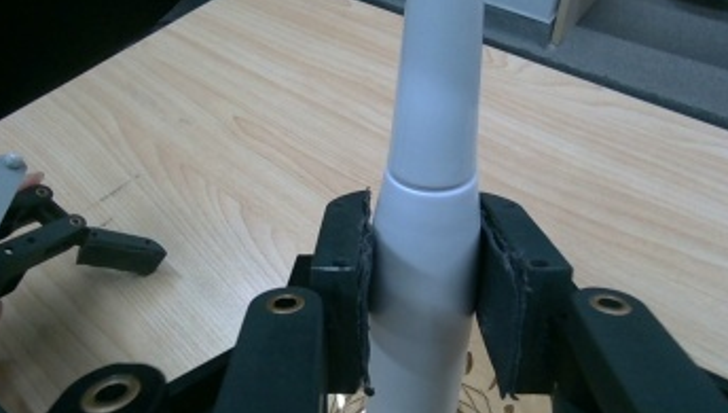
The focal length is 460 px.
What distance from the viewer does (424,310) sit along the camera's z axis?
3.56 inches

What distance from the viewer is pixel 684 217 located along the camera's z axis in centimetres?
26.1

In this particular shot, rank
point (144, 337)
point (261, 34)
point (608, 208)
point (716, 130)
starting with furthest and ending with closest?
point (261, 34)
point (716, 130)
point (608, 208)
point (144, 337)

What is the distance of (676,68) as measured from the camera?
119.2 centimetres

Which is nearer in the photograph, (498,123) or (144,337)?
(144,337)

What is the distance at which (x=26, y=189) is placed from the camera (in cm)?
23.3

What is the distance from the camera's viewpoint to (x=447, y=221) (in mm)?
84

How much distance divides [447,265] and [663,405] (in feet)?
0.14

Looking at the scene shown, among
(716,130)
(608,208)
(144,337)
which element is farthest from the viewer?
(716,130)

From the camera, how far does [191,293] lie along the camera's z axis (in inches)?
10.23

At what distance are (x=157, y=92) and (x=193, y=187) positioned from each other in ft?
0.39

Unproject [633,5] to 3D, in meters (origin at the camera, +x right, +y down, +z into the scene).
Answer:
(0.839, -0.626, 1.384)

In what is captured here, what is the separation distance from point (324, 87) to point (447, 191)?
29.6cm

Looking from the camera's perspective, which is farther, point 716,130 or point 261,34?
point 261,34

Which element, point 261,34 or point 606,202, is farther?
point 261,34

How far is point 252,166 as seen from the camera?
315 mm

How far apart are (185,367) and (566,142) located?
0.27 meters

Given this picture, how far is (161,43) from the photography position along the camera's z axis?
0.42 metres

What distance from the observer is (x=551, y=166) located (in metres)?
0.29

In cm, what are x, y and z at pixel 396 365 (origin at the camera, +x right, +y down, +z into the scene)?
(0.7, 3.4, 9.9)

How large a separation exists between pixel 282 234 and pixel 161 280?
72 millimetres

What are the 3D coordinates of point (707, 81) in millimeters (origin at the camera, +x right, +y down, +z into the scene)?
(894, -324, 1151)

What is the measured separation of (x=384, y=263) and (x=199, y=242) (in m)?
0.22
